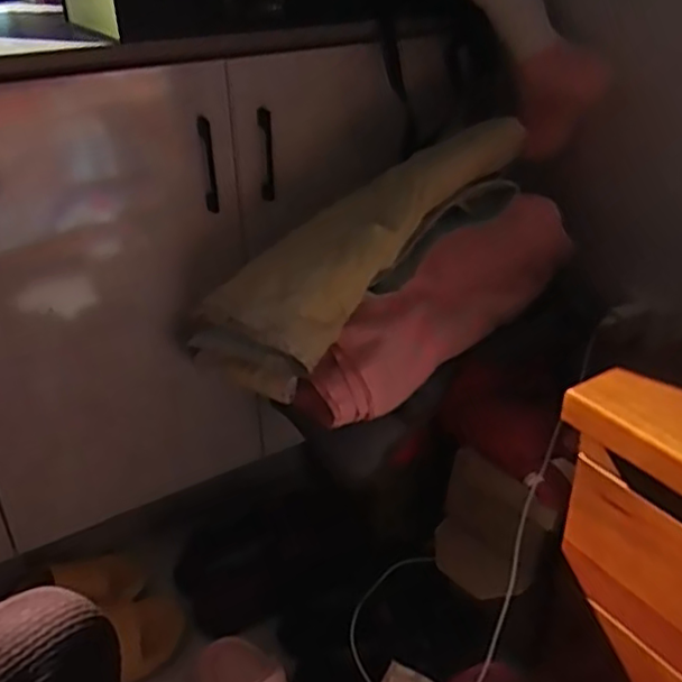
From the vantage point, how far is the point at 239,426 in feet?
3.692

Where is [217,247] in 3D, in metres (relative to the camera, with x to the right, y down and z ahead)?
(-0.168, -0.127, 0.979)

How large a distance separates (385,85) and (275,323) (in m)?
0.387

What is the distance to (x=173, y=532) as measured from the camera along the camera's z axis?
114.6 cm

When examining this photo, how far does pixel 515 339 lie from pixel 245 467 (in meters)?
0.480

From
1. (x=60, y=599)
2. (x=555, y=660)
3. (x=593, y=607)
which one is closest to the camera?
(x=60, y=599)

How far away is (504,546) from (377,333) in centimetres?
28.9

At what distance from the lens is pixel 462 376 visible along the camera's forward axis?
958 mm

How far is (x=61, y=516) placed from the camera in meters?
1.043

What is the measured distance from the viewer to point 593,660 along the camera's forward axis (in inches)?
34.38

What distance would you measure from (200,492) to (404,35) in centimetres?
74.9

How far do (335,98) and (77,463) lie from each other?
626 millimetres

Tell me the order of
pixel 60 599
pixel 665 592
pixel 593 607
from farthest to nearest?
pixel 593 607 → pixel 665 592 → pixel 60 599

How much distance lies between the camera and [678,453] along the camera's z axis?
0.550 meters

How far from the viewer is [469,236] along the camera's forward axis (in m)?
0.897

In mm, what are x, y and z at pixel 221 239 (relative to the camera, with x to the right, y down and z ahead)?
(-161, -137, 971)

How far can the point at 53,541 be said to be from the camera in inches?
41.17

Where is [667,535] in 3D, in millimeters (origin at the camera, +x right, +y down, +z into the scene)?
(284, 169, 626)

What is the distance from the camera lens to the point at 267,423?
114.2 cm

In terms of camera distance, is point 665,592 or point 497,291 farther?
point 497,291

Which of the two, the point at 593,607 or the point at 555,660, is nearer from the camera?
the point at 593,607

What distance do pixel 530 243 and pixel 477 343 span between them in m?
0.149

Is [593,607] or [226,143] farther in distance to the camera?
[226,143]
